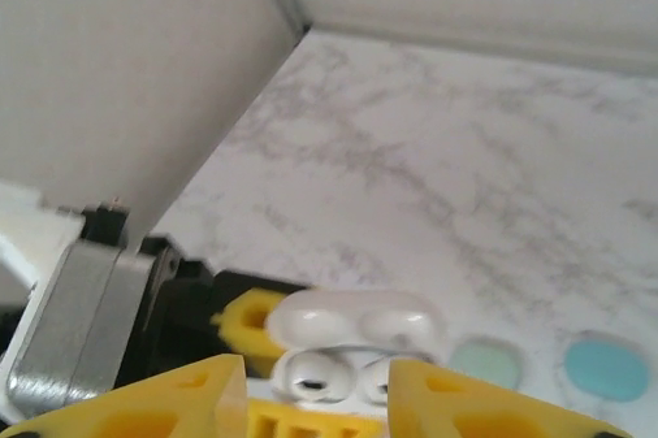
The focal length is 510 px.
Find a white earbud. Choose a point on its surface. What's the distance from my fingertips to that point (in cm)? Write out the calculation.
Where the fingertips would meet: at (316, 379), depth ≈ 9.3 cm
White earbud: at (319, 376), depth ≈ 17.1 cm
Forward = object depth - fingertip depth = 17.1 - 9.3 = 7.8 cm
Right of the fingertips ≈ 0.1 cm
Down from the fingertips ≈ 2.8 cm
Distance = sqrt(forward^2 + right^2 + down^2) = sqrt(7.8^2 + 0.1^2 + 2.8^2) = 8.3 cm
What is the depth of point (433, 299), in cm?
52.8
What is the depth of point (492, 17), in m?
0.684
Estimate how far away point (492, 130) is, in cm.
61.9
